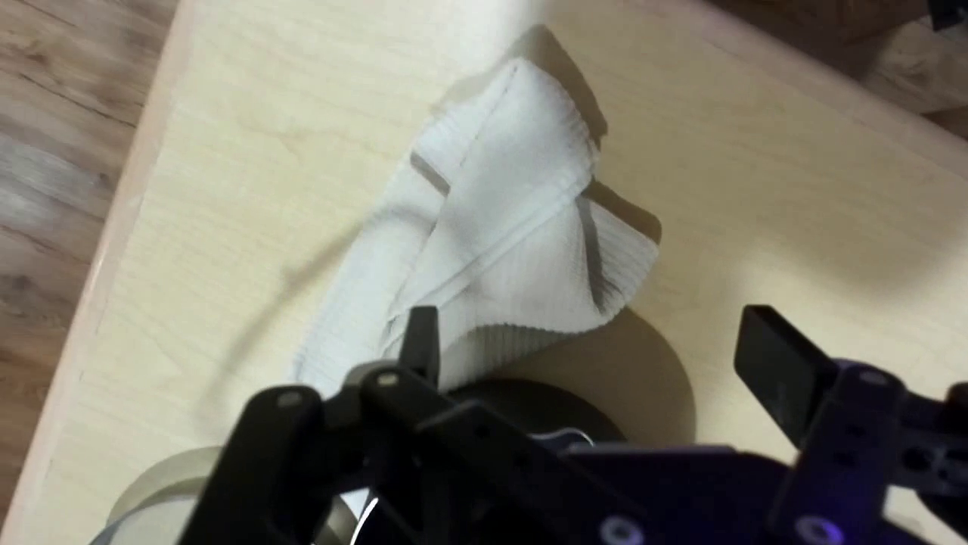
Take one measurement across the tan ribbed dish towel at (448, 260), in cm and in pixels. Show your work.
Physical size ≈ 15.2 cm
Edges: (390, 182), (519, 356)
Size in the image = sqrt((519 - 390)^2 + (356 - 182)^2) = 217 px
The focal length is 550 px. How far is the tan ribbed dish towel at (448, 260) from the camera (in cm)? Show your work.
Depth = focal length * physical size / size in the image = 550 * 15.2 / 217 = 38.5 cm
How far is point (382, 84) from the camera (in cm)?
37.1
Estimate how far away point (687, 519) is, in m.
0.08
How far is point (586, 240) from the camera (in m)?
0.38
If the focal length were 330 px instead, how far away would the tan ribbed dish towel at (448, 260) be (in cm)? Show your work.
Depth = focal length * physical size / size in the image = 330 * 15.2 / 217 = 23.1 cm
